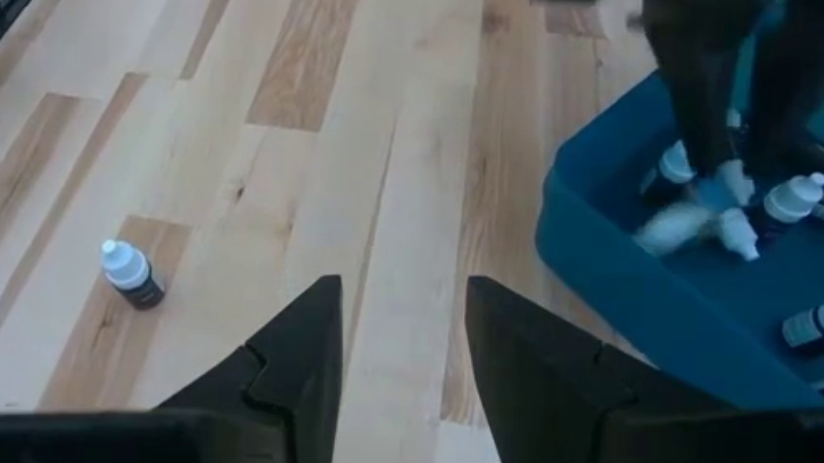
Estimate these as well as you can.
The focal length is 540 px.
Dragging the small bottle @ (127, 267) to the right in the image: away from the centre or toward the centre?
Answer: toward the centre
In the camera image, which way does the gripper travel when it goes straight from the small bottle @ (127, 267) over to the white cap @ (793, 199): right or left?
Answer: right
